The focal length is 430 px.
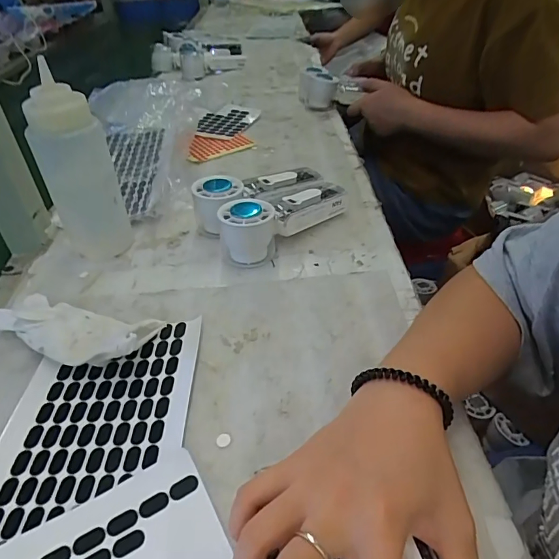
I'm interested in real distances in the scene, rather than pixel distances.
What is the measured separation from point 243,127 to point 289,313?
1.690 ft

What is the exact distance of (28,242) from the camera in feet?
1.641

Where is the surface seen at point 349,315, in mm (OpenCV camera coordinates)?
(63, 33, 393)

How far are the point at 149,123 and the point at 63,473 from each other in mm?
436

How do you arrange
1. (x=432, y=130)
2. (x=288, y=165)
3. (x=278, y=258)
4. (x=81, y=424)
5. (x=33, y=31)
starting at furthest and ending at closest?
(x=33, y=31) > (x=432, y=130) > (x=288, y=165) > (x=278, y=258) > (x=81, y=424)

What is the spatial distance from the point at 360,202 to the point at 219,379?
313mm

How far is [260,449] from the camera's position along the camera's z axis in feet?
0.975

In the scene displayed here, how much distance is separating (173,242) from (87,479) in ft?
0.906

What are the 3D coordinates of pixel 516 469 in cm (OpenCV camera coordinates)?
(23.9, 19.1, 43.7)

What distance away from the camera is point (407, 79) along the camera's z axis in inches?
32.82

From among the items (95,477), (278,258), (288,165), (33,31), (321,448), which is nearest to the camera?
(321,448)

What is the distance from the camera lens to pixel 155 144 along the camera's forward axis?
1.855ft

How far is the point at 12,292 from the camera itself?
0.452 meters

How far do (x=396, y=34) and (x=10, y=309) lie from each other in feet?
2.744

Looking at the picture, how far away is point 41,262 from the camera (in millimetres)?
475

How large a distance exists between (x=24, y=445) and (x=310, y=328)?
0.233 meters

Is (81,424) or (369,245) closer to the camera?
(81,424)

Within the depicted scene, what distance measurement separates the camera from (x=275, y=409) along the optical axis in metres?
0.321

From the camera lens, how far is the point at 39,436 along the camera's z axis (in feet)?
1.026

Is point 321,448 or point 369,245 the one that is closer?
point 321,448

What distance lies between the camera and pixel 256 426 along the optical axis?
1.019ft

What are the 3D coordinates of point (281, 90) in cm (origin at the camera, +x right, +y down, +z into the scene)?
(0.4, -44.0, 100.9)

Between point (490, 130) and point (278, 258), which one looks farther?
point (490, 130)
